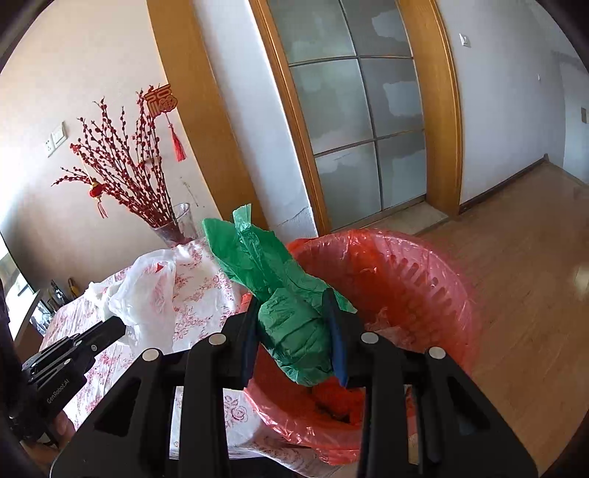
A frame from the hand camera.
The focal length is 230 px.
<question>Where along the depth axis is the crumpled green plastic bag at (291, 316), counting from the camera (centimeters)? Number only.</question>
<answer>10</answer>
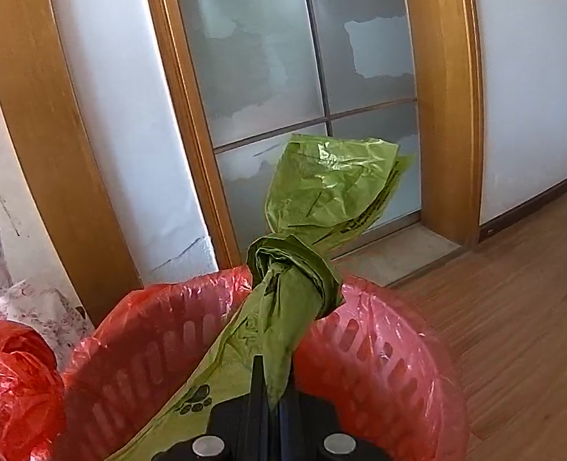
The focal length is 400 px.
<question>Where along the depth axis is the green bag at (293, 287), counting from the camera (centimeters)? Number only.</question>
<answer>13</answer>
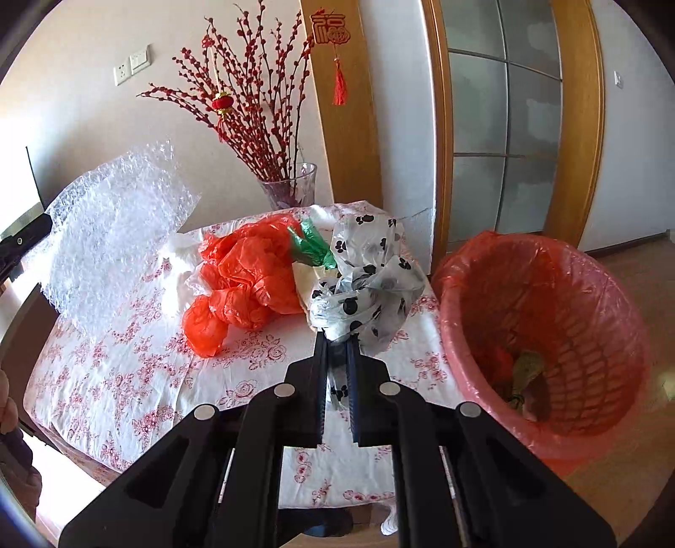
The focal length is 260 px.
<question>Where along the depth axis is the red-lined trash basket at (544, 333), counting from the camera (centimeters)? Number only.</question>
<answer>31</answer>
